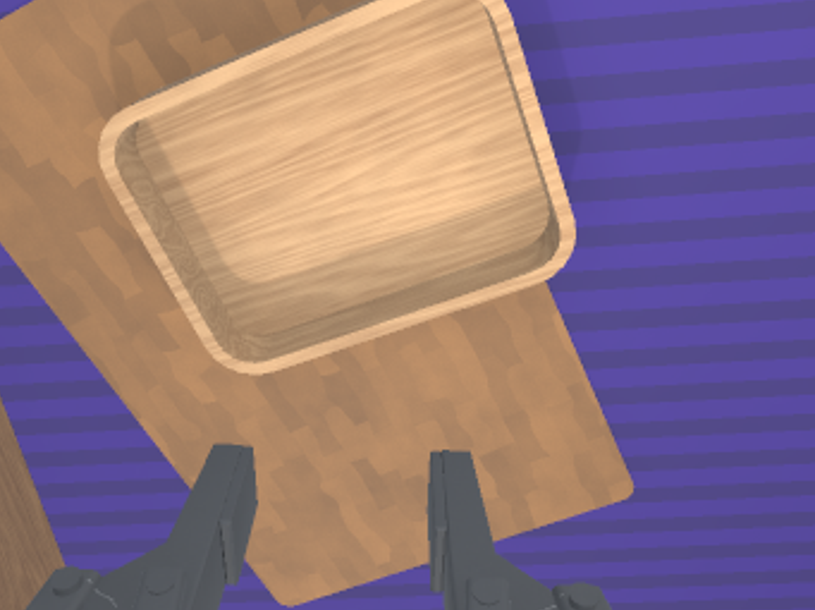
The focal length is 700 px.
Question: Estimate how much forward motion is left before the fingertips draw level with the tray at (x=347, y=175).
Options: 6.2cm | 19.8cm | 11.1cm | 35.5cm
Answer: 19.8cm

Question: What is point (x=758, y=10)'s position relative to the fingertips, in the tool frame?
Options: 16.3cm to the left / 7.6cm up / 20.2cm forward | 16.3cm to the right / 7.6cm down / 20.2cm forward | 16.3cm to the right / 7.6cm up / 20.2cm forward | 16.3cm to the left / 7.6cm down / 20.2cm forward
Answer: 16.3cm to the right / 7.6cm up / 20.2cm forward

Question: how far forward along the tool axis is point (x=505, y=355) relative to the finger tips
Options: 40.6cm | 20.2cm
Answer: 20.2cm

